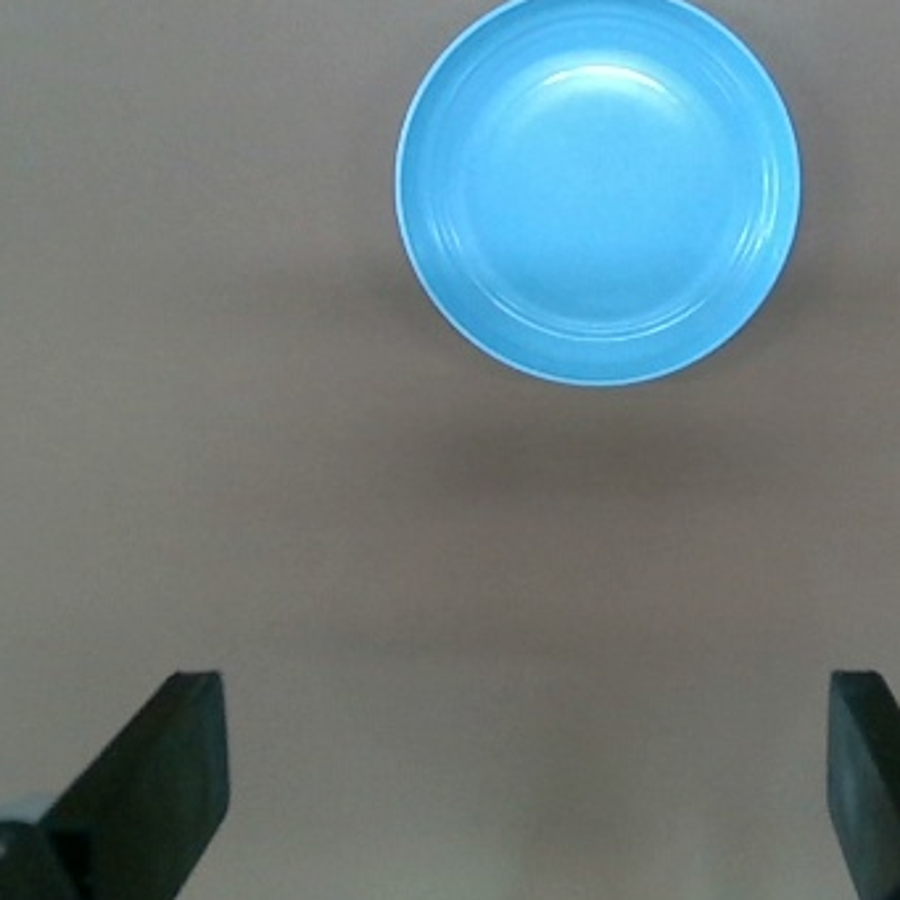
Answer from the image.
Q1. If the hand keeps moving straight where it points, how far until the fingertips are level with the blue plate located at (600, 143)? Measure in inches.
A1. Approximately 14.2 inches

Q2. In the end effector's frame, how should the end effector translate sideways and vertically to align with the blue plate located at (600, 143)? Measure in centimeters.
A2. 1.3 centimeters to the right / 11.3 centimeters up

